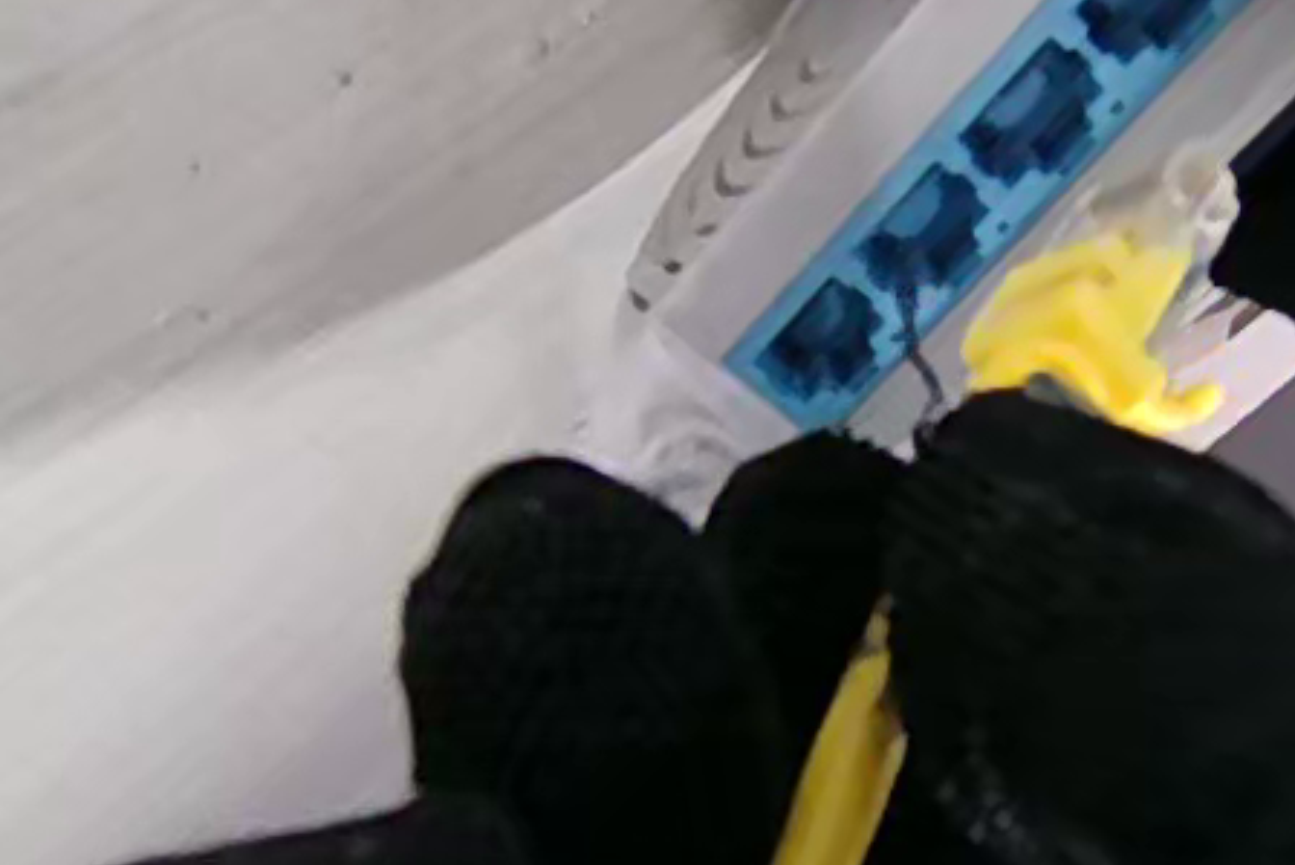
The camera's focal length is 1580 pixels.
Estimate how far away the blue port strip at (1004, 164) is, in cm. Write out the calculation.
Actual span ≈ 1.3 cm
Edge pixels: (946, 111), (1051, 207)
Span in the image = √((1051 − 946)² + (207 − 111)²) = 142 px
Depth = focal length × actual span ÷ span in the image = 1580 × 1.3 ÷ 142 = 14.5 cm
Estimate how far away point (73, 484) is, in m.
0.196
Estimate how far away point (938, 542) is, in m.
0.090
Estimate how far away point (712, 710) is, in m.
0.097
